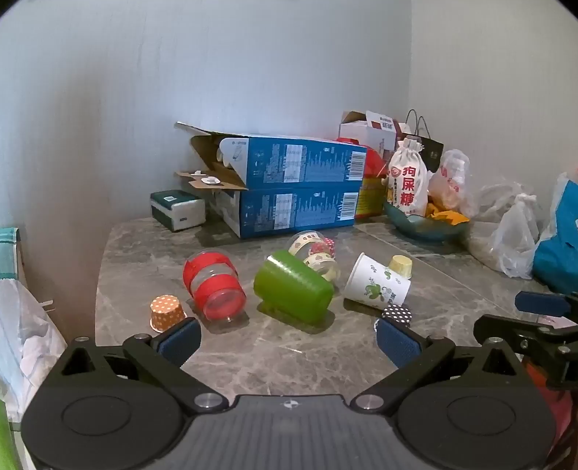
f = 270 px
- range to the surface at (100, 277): 37 cm.
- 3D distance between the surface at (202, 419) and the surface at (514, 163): 106 cm.
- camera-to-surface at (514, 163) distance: 68 cm.
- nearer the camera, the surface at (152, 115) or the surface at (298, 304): The surface at (298, 304).
